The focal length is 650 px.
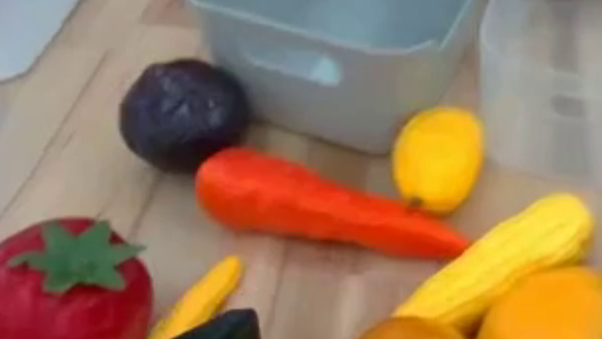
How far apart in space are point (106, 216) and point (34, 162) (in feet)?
0.20

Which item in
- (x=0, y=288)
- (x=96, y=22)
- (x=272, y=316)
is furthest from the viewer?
(x=96, y=22)

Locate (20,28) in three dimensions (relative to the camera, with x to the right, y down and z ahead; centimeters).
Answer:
(-16.5, -8.3, 44.5)

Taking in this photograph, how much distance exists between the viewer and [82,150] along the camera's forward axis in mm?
407

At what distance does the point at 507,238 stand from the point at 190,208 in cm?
17.3

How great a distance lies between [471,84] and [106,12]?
0.853 feet

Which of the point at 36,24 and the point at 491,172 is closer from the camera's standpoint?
the point at 491,172

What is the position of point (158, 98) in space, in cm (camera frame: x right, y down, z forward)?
(-6.9, -3.5, 35.3)

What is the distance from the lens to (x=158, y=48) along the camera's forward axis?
1.530ft

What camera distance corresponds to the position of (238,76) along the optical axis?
37.8 centimetres

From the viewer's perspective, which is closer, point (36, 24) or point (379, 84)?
point (379, 84)

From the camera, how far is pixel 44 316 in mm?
266

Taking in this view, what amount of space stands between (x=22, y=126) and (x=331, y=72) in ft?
0.64

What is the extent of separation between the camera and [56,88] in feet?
1.46

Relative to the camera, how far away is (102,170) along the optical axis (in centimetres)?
39.4

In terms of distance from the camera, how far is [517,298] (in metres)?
0.26

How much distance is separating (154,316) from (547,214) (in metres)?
0.20

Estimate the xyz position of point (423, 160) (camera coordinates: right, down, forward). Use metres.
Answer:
(0.063, -0.005, 0.328)

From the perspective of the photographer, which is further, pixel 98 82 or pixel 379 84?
pixel 98 82

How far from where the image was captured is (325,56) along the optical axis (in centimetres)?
33.5

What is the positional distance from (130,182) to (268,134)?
3.16 inches

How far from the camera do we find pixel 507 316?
0.845 ft

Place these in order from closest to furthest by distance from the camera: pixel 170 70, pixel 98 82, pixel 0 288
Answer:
pixel 0 288, pixel 170 70, pixel 98 82
